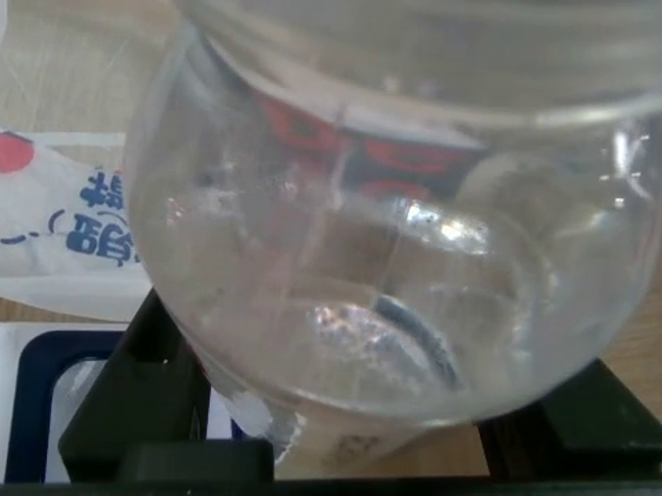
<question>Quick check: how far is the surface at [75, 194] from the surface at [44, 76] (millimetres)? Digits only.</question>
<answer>78</answer>
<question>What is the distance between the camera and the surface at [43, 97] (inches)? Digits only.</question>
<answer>9.4</answer>
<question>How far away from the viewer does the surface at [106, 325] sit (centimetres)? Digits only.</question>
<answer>16.8</answer>
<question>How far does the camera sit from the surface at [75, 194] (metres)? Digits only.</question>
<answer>0.229</answer>
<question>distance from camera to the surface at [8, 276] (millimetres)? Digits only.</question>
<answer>135</answer>
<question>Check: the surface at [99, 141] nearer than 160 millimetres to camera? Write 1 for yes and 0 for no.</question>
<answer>0</answer>
